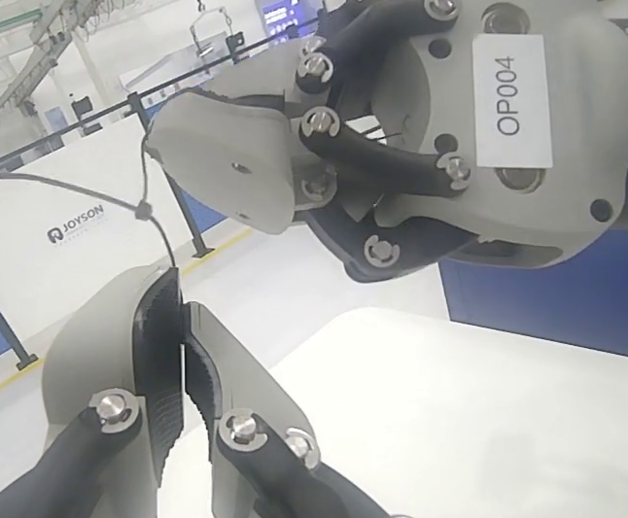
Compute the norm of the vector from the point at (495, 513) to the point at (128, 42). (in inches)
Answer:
227.6 inches
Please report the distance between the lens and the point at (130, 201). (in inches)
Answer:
120.7 inches
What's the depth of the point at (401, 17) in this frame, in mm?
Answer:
134 millimetres
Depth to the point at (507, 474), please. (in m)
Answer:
0.408 metres
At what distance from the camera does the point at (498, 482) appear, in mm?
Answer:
405 millimetres
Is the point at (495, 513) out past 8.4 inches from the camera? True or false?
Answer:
True
